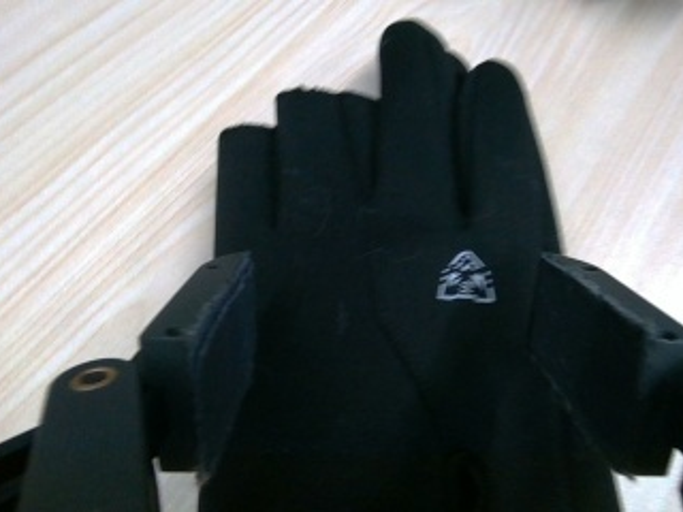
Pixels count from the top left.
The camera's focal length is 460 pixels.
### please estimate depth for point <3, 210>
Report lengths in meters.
0.162 m.

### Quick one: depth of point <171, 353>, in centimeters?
6.6 cm.

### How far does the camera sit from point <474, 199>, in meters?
0.152 m.

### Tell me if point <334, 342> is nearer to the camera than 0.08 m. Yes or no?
No.

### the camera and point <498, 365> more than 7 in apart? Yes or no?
No.

